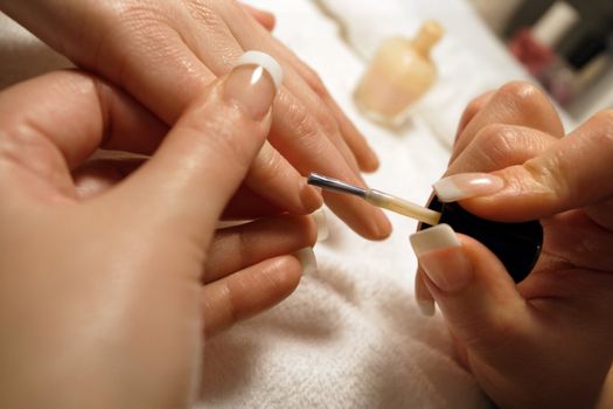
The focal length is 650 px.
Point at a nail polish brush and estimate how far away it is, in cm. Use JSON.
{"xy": [464, 222], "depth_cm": 16.8}
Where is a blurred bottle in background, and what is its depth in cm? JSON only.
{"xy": [398, 76], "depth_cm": 28.0}
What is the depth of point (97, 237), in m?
0.126
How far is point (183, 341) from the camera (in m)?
0.128
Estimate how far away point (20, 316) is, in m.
0.121
